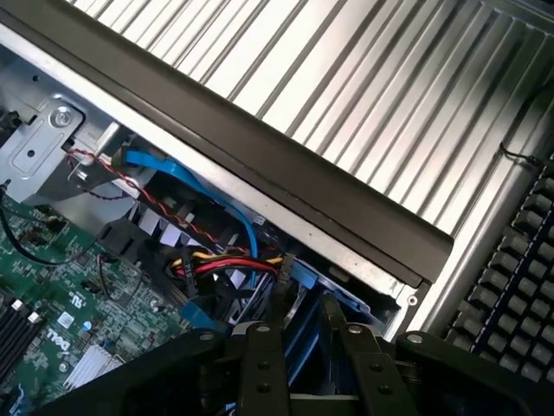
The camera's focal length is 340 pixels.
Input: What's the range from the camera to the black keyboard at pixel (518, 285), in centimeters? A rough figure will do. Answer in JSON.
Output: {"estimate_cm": 30}
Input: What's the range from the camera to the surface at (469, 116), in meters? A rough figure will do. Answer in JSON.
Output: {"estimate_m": 0.38}
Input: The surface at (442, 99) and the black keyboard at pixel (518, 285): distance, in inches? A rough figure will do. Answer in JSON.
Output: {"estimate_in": 8}
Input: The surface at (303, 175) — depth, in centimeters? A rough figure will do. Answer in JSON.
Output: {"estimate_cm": 19}
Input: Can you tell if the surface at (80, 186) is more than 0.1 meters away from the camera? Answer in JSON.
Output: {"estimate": true}
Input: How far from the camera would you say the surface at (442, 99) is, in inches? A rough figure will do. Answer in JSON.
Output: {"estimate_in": 15}
